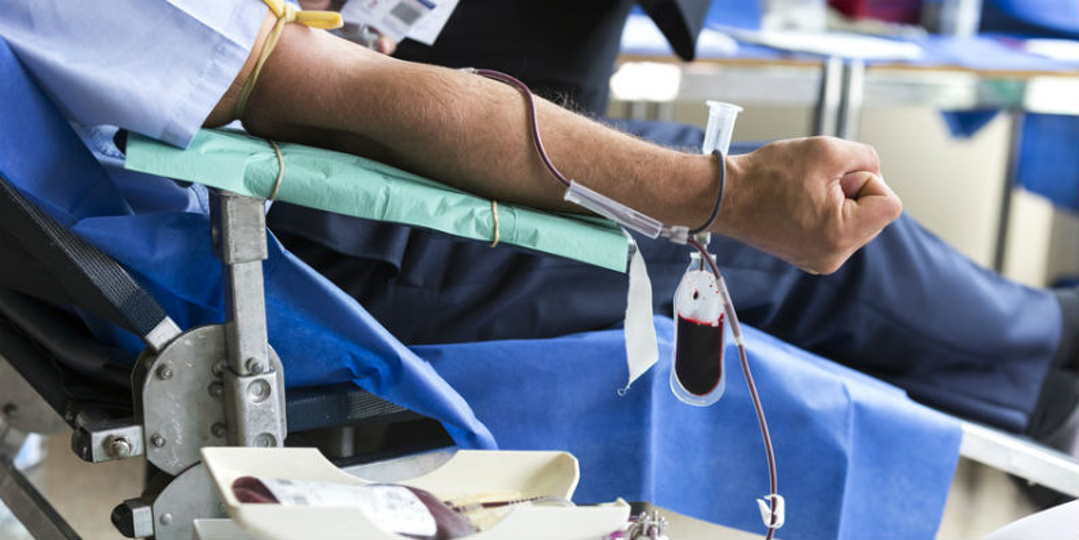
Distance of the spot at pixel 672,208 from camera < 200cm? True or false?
true

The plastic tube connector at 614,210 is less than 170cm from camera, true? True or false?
true

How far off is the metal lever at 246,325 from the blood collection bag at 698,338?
27.3cm

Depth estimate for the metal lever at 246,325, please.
95.0cm

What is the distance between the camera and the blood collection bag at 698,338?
100.9cm

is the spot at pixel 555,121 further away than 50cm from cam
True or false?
true

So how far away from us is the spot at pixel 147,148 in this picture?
95.1cm

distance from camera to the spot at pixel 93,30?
98.2cm

